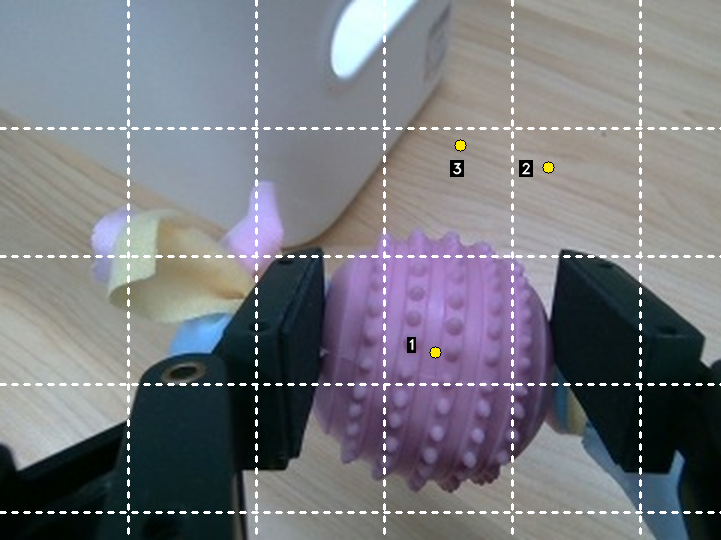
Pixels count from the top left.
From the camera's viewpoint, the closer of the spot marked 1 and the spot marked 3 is the spot marked 1.
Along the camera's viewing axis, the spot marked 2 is 260 millimeters out.
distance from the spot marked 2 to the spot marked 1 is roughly 203 millimeters
